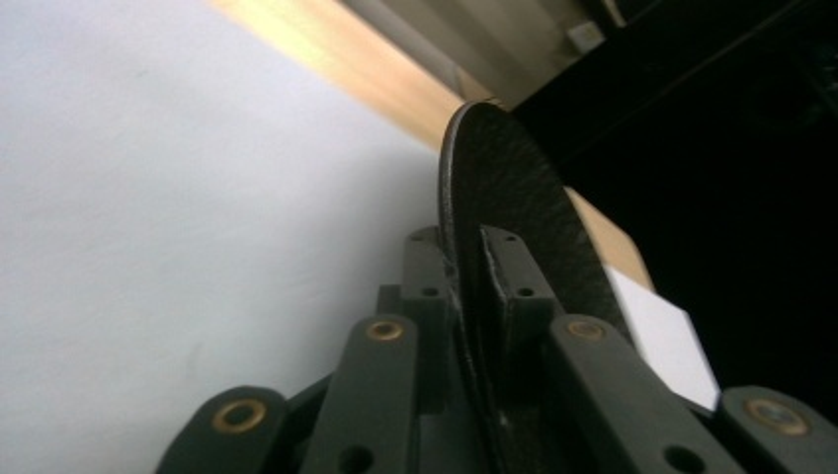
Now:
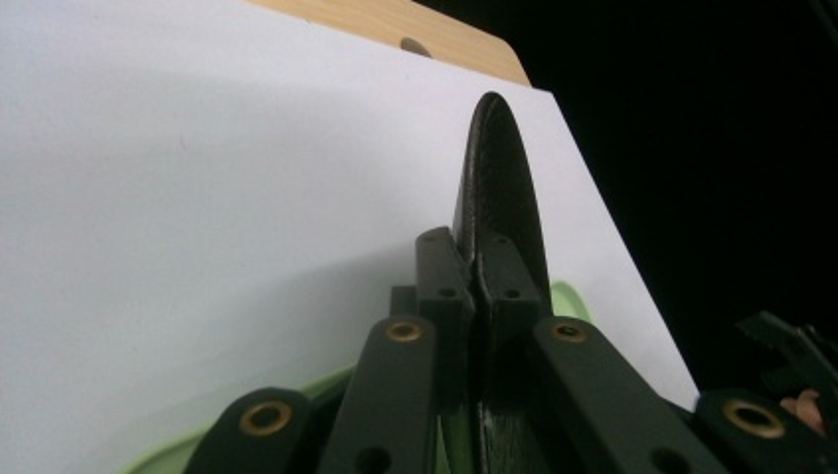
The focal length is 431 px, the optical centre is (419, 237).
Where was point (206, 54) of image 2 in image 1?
[312, 181]
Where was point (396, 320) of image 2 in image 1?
on the gripper
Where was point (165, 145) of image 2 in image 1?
[147, 368]
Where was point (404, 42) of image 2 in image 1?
hidden
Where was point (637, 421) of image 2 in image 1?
on the gripper
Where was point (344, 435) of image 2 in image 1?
on the gripper
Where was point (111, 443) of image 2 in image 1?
out of view
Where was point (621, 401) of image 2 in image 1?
on the gripper
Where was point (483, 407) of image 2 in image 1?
on the gripper
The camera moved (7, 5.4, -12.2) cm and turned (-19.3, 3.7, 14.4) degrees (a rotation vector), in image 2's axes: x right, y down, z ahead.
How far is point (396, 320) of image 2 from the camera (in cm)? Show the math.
Same point in image 1: it moves with the camera, so can't triangulate
Estimated depth ≈ 7.6 cm
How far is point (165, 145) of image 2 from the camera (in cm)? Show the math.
Same point in image 1: (147, 368)
Lens distortion: small
With the camera's turn undone = (147, 368) rotated by (19.3, -3.7, -14.4) degrees = (150, 287)
Shift in y = 287 - 145 = 142 px
Pixels from centre = 287 - 237 = 50 px
Depth = (focal length · move down - pixels from centre · move ahead) / shift = (431 · 5.4 - 50 · (-12.2)) / 142 = (2327.4 - (-610)) / 142 = 2937.4 / 142 = 20.7 cm
